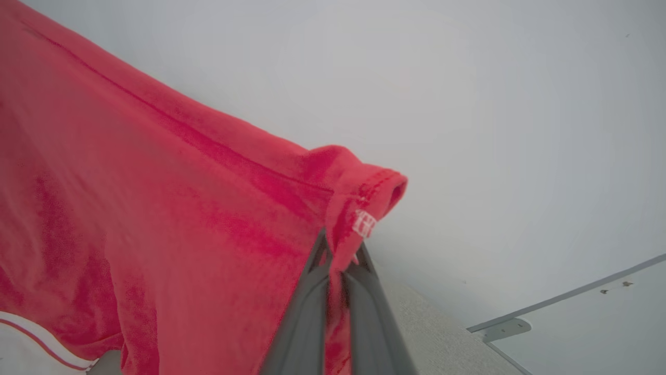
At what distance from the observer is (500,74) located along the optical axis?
0.963ft

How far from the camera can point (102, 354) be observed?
11.32 inches

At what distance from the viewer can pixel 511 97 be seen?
29.8 cm

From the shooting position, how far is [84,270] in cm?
27.5
